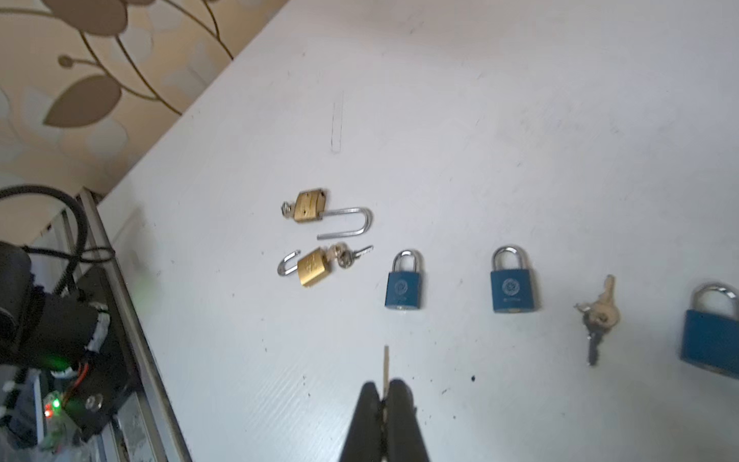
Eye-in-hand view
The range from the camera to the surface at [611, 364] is 7 in.
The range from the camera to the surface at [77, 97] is 21 in.
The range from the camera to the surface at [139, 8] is 21 in.
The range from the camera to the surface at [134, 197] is 20 in.
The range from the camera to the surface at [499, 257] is 9 in.
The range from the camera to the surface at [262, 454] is 10 in.
